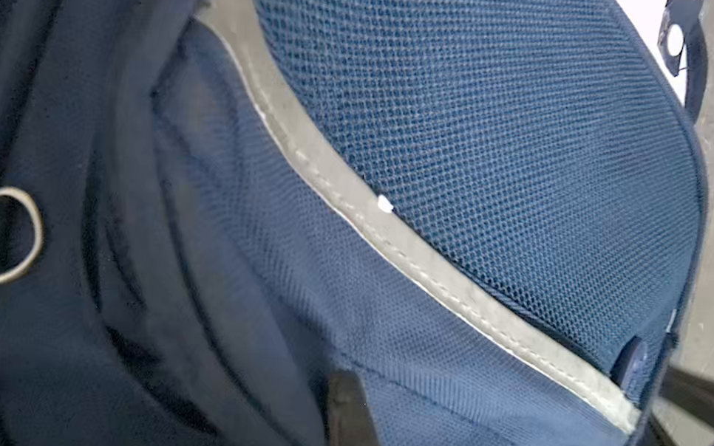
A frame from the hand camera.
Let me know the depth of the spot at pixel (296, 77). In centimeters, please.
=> It's 9 cm away.
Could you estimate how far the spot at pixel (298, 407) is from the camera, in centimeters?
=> 8 cm or so.
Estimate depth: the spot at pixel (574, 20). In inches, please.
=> About 5 in.
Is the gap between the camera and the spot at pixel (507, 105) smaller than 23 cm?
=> Yep
